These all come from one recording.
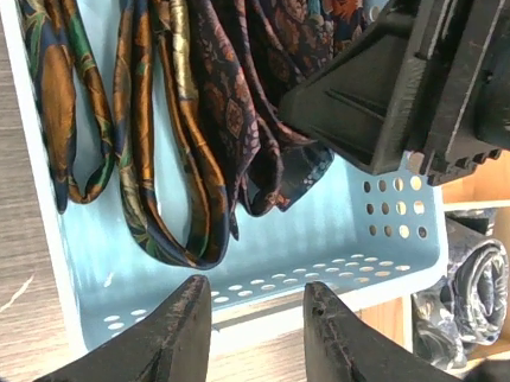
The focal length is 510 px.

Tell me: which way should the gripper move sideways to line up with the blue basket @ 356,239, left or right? right
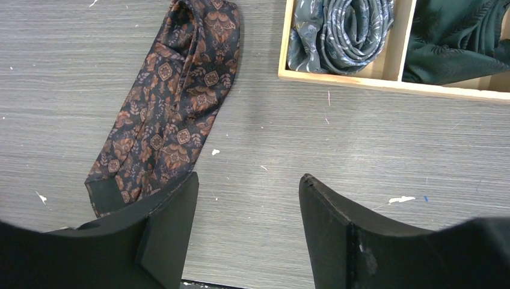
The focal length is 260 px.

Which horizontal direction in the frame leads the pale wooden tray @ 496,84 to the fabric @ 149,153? left
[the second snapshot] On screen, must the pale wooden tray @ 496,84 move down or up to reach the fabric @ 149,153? down
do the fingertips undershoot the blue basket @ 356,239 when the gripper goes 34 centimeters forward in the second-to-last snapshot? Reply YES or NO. NO
